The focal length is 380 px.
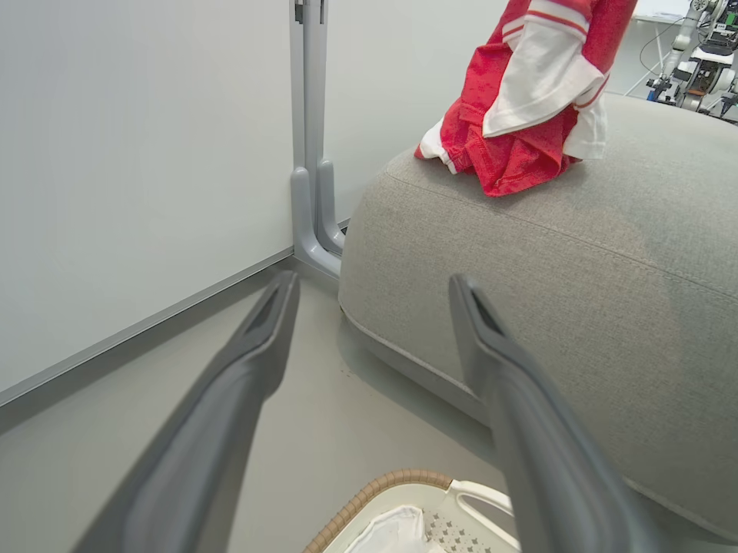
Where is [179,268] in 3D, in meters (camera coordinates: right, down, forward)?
(-0.272, -0.012, 0.537)

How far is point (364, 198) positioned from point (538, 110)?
0.684 feet

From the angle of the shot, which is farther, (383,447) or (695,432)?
(383,447)

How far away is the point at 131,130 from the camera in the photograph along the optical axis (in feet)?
1.332

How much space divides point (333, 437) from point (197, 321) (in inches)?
11.61

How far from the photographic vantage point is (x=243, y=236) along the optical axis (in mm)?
610

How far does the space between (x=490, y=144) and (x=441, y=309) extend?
17.3 cm

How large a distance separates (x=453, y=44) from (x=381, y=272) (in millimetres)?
697

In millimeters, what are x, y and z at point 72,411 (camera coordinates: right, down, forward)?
(-366, 168, 454)

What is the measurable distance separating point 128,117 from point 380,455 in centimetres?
48.4

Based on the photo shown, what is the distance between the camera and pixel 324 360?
58.0 cm

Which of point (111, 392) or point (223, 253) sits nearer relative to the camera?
point (111, 392)

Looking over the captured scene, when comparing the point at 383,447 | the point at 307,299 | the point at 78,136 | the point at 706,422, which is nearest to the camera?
the point at 706,422

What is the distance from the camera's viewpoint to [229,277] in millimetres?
623

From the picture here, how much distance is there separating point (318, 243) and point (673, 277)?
0.541 m

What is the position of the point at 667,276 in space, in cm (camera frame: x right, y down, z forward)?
(24.1, 0.0, 30.3)

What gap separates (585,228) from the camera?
338 millimetres

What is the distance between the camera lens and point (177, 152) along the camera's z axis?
462 millimetres

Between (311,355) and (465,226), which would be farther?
(311,355)

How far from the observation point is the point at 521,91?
0.343 m

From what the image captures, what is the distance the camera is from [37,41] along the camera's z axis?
1.011 feet

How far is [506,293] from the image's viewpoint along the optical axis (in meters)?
0.362

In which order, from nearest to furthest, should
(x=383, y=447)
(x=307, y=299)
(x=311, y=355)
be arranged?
1. (x=383, y=447)
2. (x=311, y=355)
3. (x=307, y=299)
